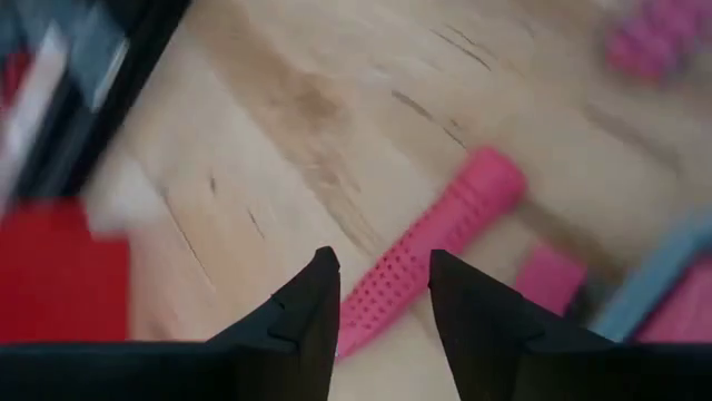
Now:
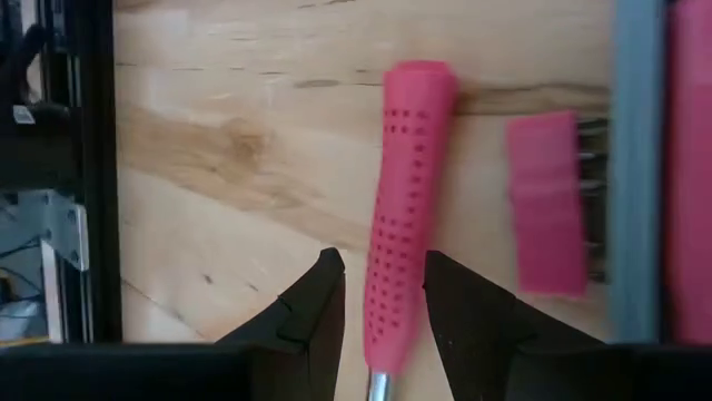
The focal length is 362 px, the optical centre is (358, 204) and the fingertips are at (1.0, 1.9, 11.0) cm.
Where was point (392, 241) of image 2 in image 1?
[403, 271]
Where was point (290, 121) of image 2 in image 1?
[369, 114]
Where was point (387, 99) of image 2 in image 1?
[466, 170]
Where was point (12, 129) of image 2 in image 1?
out of view
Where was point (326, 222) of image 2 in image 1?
[351, 213]
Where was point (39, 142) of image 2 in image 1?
out of view
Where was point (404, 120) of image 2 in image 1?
[469, 195]
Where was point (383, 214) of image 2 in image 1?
[408, 247]
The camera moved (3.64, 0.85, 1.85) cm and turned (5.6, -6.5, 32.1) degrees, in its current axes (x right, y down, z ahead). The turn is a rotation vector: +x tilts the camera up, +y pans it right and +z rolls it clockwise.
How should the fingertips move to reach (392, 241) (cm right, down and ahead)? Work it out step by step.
Match in image 1: (403, 271)
Lens distortion: small
Without the rotation = (403, 271) rotated by (-5.6, 6.5, -32.1) degrees = (485, 261)
Disparity in x = 485 - 392 = 93 px
Pixels from centre = 485 - 358 = 127 px
Depth = (focal length * move right - pixels from centre * move ahead) / disparity = (362 * 3.64 - 127 * 1.85) / 93 = (1317.68 - 234.95) / 93 = 1082.73 / 93 = 11.6 cm
Right of the camera = (x - centre x) * depth / focal length = (392 - 358) * 11.6 / 362 = 1.1 cm
Down from the camera = (y - centre y) * depth / focal length = (241 - 204) * 11.6 / 362 = 1.2 cm
From the fingertips = (right, down, depth) - fingertips = (1.1, 1.2, 11.6) - (1.0, 1.9, 11.0) = (0.1, -0.7, 0.6) cm
Would closing now pinch that exact spot? maybe
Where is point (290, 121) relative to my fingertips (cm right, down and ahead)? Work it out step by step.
Match in image 1: (369, 114)
Lens distortion: small
Without the rotation = (369, 114) rotated by (-5.6, 6.5, -32.1) degrees = (368, 146)
Disparity in x = 368 - 290 = 78 px
Pixels from centre = 368 - 358 = 10 px
Depth = (focal length * move right - pixels from centre * move ahead) / disparity = (362 * 3.64 - 10 * 1.85) / 78 = (1317.68 - 18.5) / 78 = 1299.18 / 78 = 16.7 cm
Right of the camera = (x - centre x) * depth / focal length = (290 - 358) * 16.7 / 362 = -3.1 cm
Down from the camera = (y - centre y) * depth / focal length = (121 - 204) * 16.7 / 362 = -3.8 cm
From the fingertips = (right, down, depth) - fingertips = (-3.1, -3.8, 16.7) - (1.0, 1.9, 11.0) = (-4.1, -5.7, 5.7) cm
Would closing now pinch that exact spot? no
